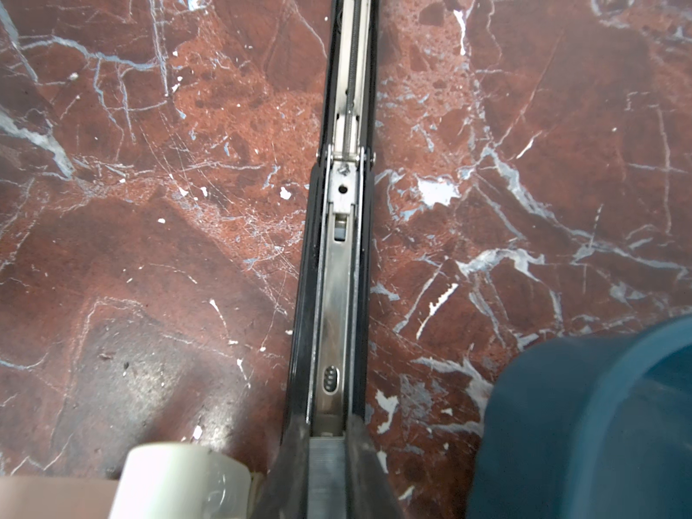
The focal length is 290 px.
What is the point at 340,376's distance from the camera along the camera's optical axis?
10.8 centimetres

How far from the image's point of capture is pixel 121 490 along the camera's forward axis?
0.066 meters

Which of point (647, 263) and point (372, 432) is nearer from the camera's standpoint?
point (372, 432)

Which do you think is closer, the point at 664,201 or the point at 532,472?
the point at 532,472

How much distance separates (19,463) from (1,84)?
18.9cm

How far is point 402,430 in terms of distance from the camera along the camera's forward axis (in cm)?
13.5

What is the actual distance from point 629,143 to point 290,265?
18.6 cm

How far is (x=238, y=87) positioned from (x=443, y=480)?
0.689ft

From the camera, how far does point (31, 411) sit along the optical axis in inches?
4.93

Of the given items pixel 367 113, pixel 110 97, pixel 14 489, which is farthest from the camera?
pixel 110 97

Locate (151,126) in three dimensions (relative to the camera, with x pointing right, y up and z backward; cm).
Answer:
(-10.7, 6.8, -15.2)

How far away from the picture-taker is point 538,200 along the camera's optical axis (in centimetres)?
15.8

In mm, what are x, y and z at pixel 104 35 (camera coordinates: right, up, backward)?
(-141, 122, -159)

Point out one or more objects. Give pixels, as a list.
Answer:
- staples [325,476]

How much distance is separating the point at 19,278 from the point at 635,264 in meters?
0.307

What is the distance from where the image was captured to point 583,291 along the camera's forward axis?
15.1cm

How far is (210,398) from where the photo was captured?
13.2 centimetres

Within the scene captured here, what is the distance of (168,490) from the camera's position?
67 mm
